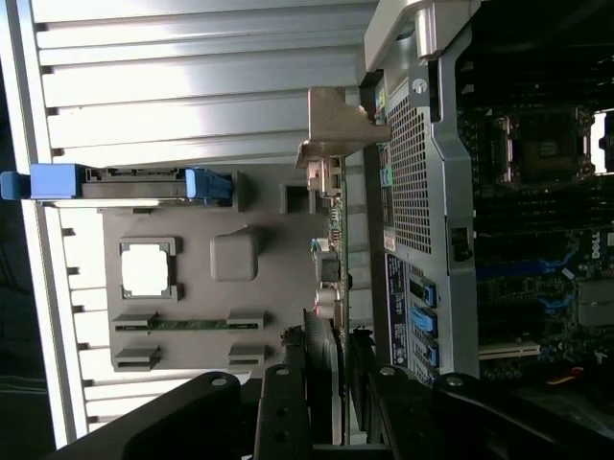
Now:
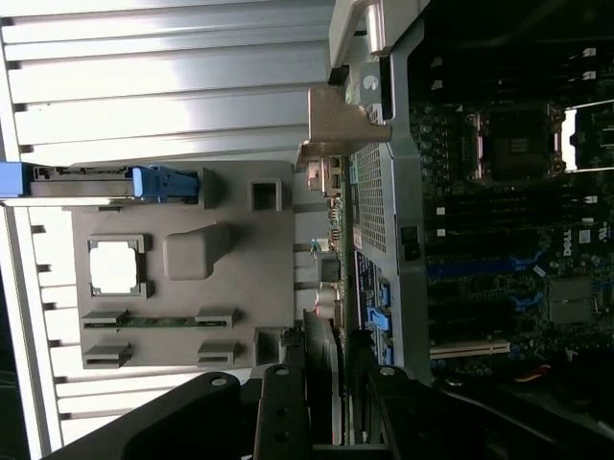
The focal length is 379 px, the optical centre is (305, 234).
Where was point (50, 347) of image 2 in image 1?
[79, 350]
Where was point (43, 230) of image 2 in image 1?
[73, 233]
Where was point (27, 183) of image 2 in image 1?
[79, 184]
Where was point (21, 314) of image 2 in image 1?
[51, 317]
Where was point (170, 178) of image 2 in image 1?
[214, 180]
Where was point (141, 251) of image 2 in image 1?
[172, 254]
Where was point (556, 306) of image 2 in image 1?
[585, 308]
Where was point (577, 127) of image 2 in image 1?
[606, 131]
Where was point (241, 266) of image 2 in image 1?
[271, 269]
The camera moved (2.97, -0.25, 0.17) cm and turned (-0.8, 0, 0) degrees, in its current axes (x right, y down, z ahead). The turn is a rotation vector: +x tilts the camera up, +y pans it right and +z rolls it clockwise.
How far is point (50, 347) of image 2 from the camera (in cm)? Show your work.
Same point in image 1: (79, 350)
Lens distortion: small
With the camera's turn undone = (79, 350) rotated by (0.8, 0, 0) degrees = (80, 344)
Parallax in x = 80 - 50 = 30 px
Pixels from centre = 80 - 305 = -225 px
Depth = (focal length * move right - pixels from centre * move ahead) / parallax = (379 * 2.97 - (-225) * 0.17) / 30 = (1125.63 - (-38.25)) / 30 = 1163.88 / 30 = 38.8 cm
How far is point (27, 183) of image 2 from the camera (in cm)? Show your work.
Same point in image 1: (79, 184)
Lens distortion: small
With the camera's turn undone = (79, 184) rotated by (0.8, 0, 0) degrees = (79, 179)
Parallax in x = 79 - 27 = 52 px
Pixels from centre = 79 - 305 = -226 px
Depth = (focal length * move right - pixels from centre * move ahead) / parallax = (379 * 2.97 - (-226) * 0.17) / 52 = (1125.63 - (-38.42)) / 52 = 1164.05 / 52 = 22.4 cm
